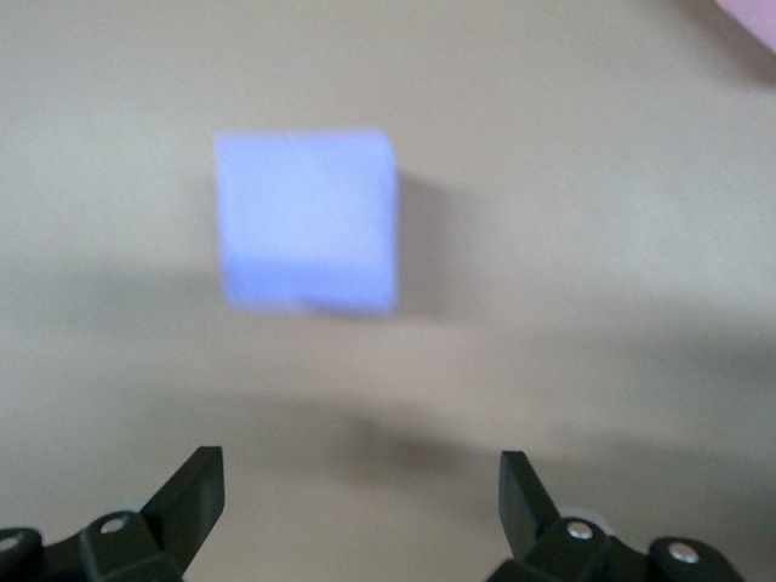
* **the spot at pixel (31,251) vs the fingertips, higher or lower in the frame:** higher
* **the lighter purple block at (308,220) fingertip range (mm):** 91
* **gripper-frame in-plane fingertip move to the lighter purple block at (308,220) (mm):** left: 19 and up: 89
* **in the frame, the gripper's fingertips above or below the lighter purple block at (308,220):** below
